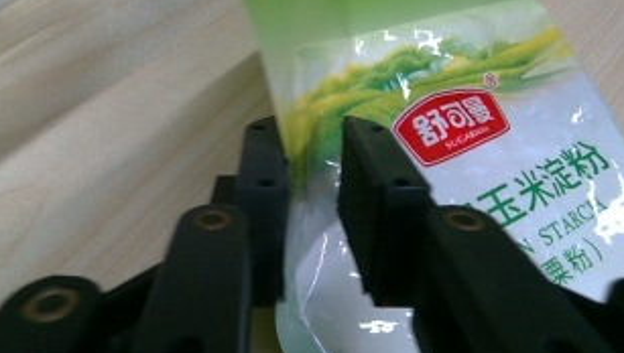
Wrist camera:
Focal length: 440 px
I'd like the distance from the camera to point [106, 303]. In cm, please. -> 6.3 cm.
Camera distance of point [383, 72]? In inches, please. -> 4.9 in.
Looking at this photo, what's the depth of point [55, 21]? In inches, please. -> 4.4 in.
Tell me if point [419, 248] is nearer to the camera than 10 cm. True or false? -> True.
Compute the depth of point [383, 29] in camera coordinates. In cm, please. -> 12.6 cm.
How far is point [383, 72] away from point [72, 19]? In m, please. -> 0.086 m.
